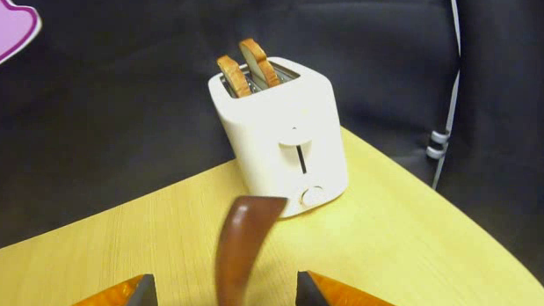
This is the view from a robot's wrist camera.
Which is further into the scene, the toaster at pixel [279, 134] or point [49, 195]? Point [49, 195] is the more distant one.
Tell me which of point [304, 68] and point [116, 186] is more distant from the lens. Point [116, 186] is the farther one.
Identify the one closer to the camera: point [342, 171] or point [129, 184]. Point [342, 171] is closer.
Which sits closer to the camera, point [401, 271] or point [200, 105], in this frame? Point [401, 271], by the look of it.
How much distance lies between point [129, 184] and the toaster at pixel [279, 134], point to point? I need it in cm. approx 30.4 cm
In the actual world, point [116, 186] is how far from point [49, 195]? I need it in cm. 12.3 cm or so.
